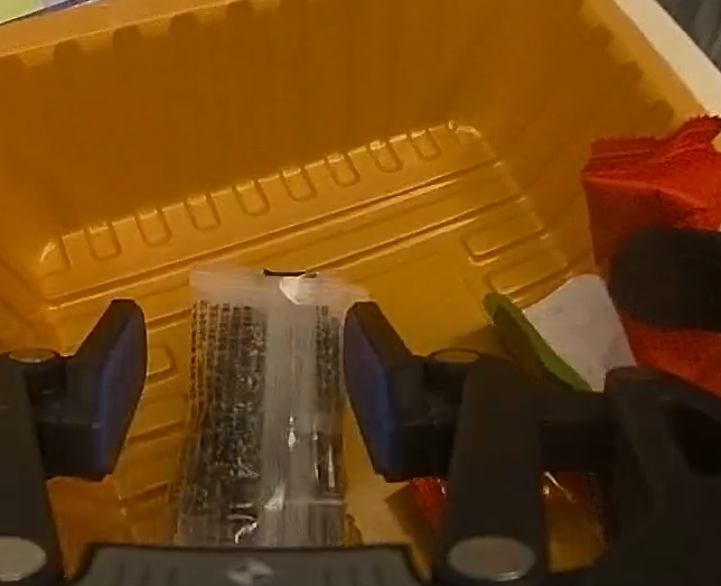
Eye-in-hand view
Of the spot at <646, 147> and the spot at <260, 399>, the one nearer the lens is the spot at <646, 147>.
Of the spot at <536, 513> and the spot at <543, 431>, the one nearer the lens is the spot at <536, 513>.
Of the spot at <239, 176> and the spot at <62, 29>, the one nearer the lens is the spot at <62, 29>.
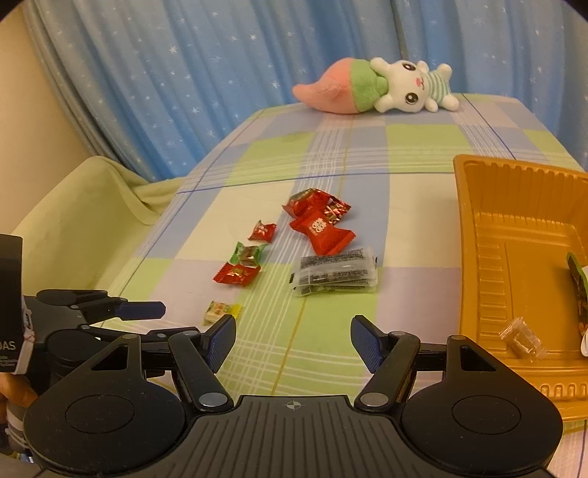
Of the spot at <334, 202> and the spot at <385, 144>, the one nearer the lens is the spot at <334, 202>.
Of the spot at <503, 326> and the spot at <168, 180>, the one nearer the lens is the spot at <503, 326>.
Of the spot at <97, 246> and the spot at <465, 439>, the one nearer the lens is the spot at <465, 439>.
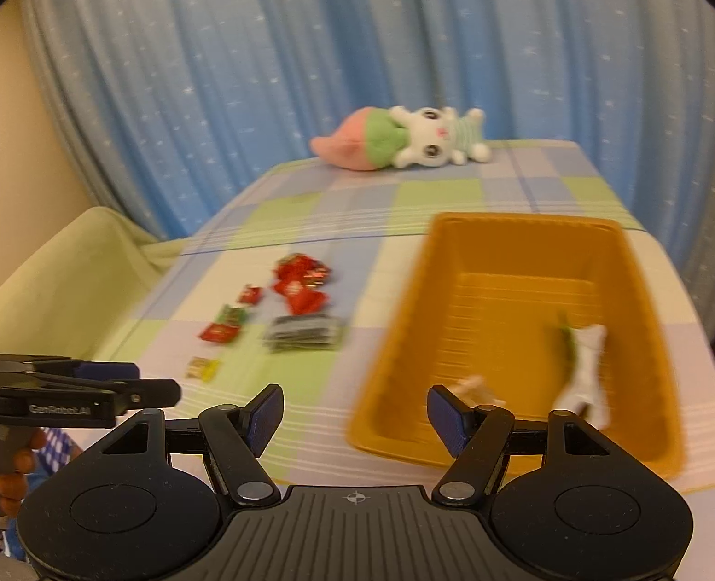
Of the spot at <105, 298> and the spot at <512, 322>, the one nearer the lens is the spot at <512, 322>.
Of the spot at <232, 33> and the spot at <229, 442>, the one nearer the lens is the spot at <229, 442>.
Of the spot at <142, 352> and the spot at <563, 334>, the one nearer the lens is the spot at <563, 334>.
